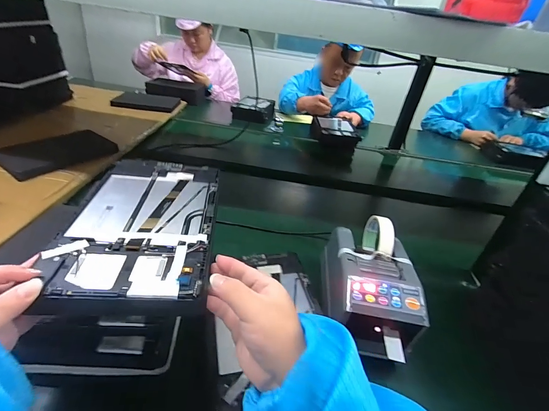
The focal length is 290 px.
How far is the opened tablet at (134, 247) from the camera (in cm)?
33.5
